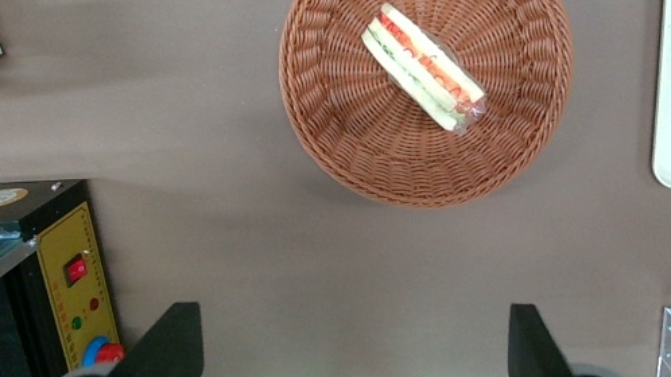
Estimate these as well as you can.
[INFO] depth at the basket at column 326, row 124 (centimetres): 56.6
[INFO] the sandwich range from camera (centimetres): 48.7
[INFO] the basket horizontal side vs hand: left
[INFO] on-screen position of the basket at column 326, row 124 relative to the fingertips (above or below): above
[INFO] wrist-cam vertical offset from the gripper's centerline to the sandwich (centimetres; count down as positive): -7.1
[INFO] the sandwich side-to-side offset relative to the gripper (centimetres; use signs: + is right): 3.6
